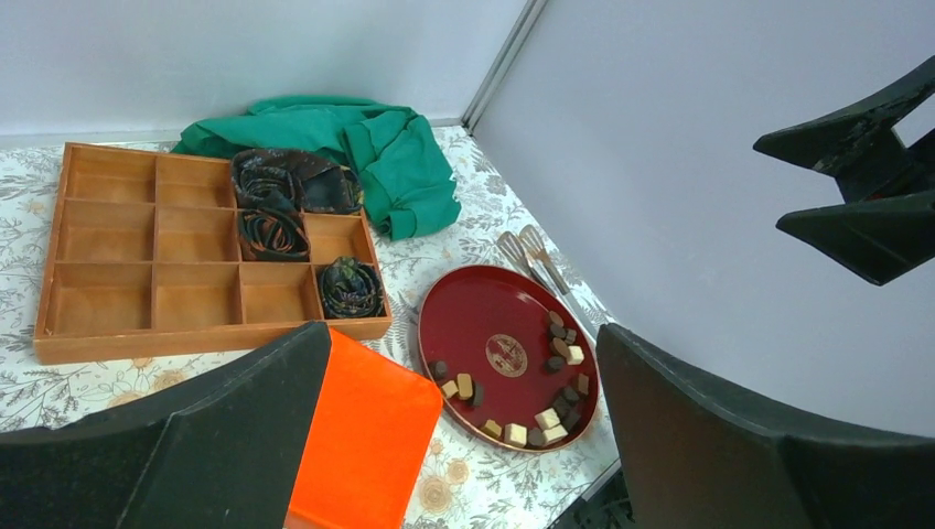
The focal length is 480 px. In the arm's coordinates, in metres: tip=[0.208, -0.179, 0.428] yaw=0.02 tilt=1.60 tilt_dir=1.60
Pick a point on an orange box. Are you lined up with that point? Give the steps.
Orange box: pixel (378, 410)
Spot straight below the gripper: below the image
Gap right in the image ≈ 0.070 m
Gap up in the image ≈ 0.140 m
Image right, in the arm's axes = (cos(yaw), sin(yaw)) = (cos(0.02), sin(0.02)) = (1.000, 0.020)
Image up, in the arm's axes = (-sin(yaw), cos(yaw)) = (-0.020, 1.000)
Move = gap right × image right + gap up × image up = 0.070 × (1.000, 0.020) + 0.140 × (-0.020, 1.000) = (0.067, 0.141) m
Goal = tip + move = (0.208, -0.179) + (0.067, 0.141) = (0.275, -0.038) m
Length of the move = √(0.067² + 0.141²) = 0.156 m
Lined up (within 0.02 m)? 0.156 ≥ 0.02, so no
